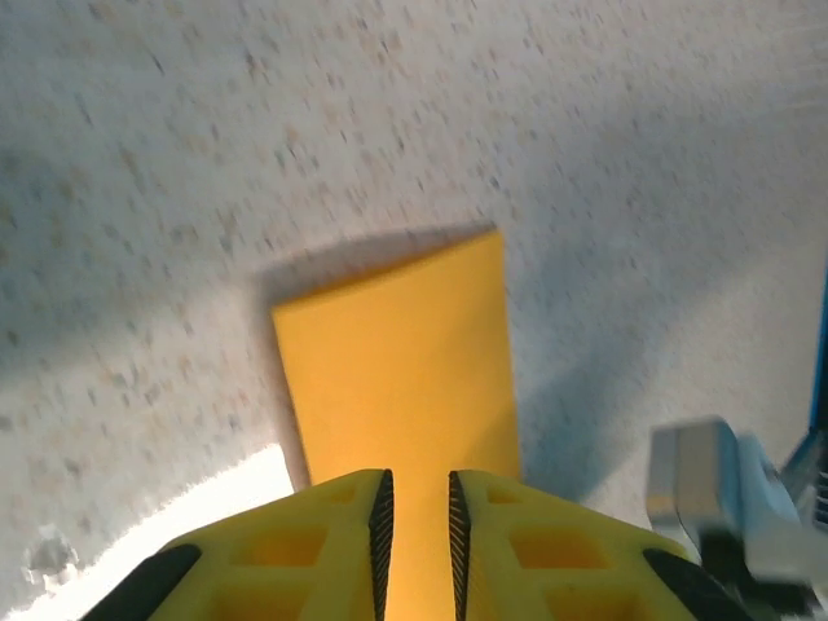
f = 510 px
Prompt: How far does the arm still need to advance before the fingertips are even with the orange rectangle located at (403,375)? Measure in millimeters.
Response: 71 mm

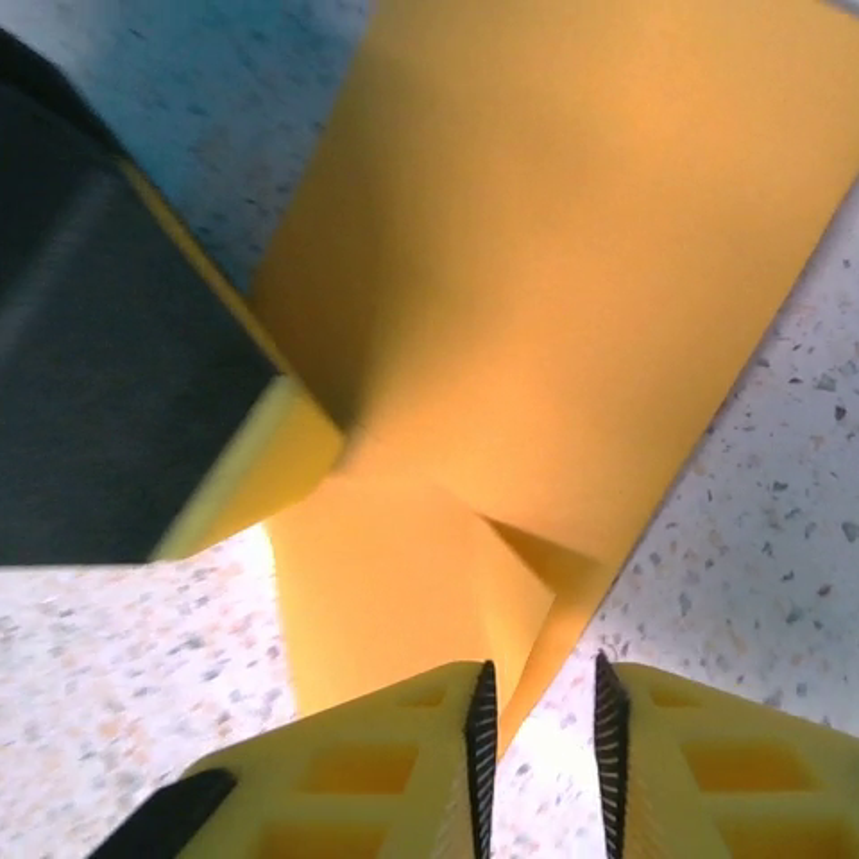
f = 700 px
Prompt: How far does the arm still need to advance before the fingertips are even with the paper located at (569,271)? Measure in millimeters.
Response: 66 mm

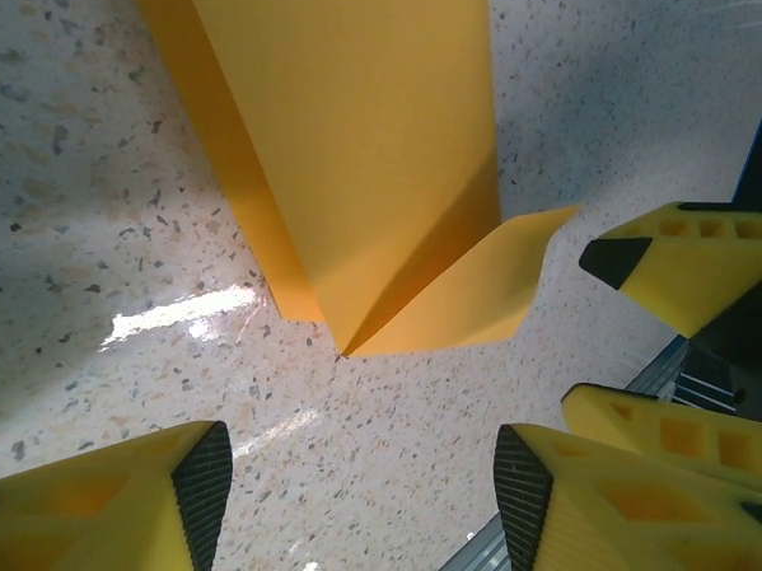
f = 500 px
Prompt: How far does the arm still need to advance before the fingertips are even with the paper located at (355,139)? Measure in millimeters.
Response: 49 mm

